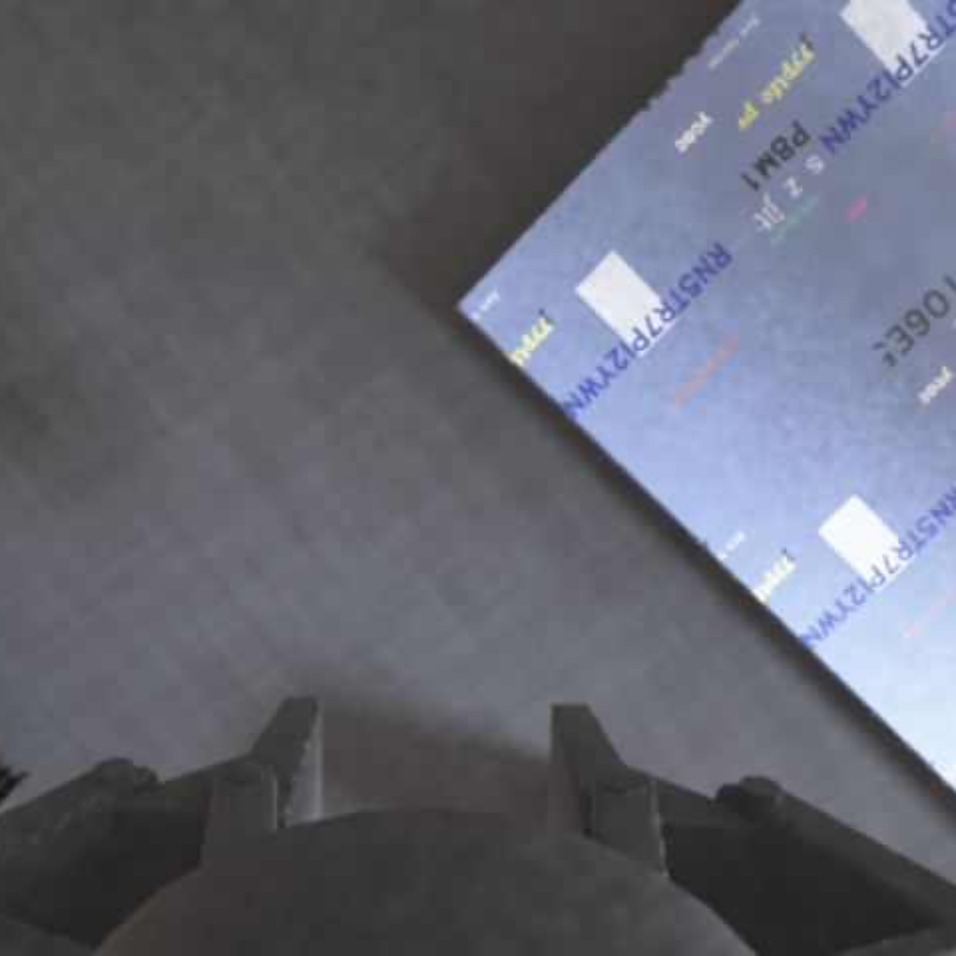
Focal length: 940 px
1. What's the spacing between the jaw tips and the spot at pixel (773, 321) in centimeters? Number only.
10.3
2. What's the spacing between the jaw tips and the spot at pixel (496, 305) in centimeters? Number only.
8.3
